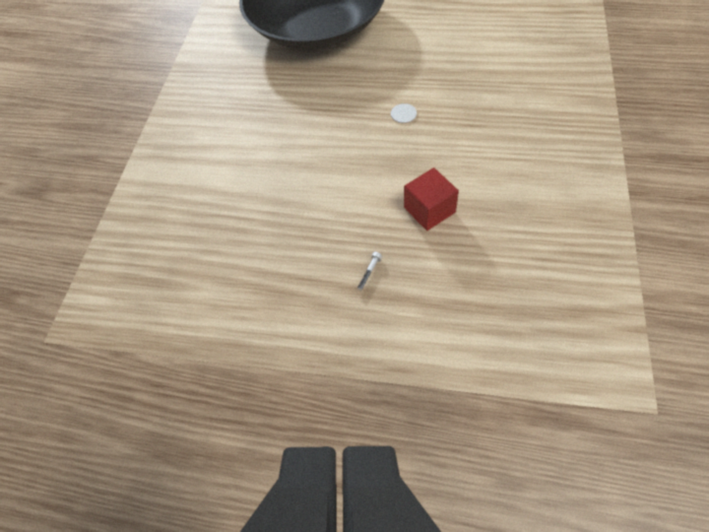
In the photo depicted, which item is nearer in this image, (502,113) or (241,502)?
(241,502)

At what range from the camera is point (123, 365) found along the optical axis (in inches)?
14.33

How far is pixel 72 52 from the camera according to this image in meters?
0.543

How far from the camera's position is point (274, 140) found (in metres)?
0.459

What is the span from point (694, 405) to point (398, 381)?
0.175 metres

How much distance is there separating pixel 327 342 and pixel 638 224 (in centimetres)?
23.6

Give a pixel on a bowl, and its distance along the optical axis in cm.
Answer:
(309, 21), 53.2 cm

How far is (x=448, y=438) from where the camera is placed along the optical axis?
323mm

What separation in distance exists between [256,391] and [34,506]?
14.3 centimetres

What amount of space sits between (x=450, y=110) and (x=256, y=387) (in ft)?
0.908

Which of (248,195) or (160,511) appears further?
(248,195)

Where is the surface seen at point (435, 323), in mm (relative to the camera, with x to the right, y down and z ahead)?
(54, 38, 362)

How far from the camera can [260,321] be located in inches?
14.66

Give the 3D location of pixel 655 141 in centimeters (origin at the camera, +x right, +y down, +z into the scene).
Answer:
(23.5, -9.7, 42.7)

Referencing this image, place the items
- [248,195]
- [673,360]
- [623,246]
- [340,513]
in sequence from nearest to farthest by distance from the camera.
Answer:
[340,513] → [673,360] → [623,246] → [248,195]

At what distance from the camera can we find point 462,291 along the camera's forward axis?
0.372 m

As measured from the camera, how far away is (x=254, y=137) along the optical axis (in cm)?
46.3

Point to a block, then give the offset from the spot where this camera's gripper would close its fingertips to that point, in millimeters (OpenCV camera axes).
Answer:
(430, 198), offset (56, -86, 278)

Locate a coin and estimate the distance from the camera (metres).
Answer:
[404,113], 0.460 metres

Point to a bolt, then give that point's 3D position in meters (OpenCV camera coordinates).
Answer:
[371, 266], at (0.012, 0.000, 0.381)

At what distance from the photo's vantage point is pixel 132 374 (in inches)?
14.17
